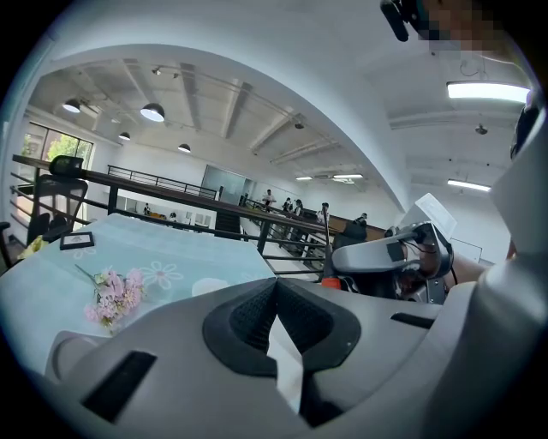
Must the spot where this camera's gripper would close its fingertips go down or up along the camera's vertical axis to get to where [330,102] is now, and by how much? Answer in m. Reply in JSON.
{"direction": "up", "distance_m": 1.454}

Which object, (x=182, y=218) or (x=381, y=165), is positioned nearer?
(x=381, y=165)

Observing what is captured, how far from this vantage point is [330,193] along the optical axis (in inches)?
221.45

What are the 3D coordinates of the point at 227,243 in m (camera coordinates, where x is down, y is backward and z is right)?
(0.183, -0.821, -0.311)

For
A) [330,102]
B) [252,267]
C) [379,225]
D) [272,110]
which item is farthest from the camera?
[379,225]

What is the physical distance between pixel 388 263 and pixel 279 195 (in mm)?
5818

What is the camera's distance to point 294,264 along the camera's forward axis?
107.34 inches

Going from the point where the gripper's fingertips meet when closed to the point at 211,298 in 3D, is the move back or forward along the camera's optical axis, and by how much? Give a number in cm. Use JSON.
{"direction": "back", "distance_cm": 4.2}

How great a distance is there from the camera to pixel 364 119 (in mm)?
1550

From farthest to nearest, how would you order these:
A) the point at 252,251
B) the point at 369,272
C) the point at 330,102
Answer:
1. the point at 330,102
2. the point at 252,251
3. the point at 369,272

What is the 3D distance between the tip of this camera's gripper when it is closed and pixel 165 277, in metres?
0.48

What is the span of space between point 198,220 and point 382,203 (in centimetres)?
728.0

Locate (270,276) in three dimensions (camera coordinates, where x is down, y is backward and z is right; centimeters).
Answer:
(29.8, -60.5, -1.9)

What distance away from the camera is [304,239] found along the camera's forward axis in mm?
2875

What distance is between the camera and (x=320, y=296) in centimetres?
7.1

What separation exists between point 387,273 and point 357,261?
45mm

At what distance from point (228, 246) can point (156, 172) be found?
6.49 meters

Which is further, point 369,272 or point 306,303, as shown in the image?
point 369,272

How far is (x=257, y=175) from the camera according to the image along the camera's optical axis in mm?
5953

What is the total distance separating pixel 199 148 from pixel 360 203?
7288mm

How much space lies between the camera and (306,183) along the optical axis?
6.02 meters

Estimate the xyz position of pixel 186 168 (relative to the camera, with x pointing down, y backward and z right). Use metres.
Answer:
(-2.195, -5.050, -4.014)

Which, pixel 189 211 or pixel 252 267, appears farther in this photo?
pixel 189 211

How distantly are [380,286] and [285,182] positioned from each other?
20.028 ft

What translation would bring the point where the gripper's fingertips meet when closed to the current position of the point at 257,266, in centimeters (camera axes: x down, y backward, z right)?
(21.5, -55.7, -9.8)

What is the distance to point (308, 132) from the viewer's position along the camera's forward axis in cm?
369.5

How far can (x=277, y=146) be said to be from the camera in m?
5.11
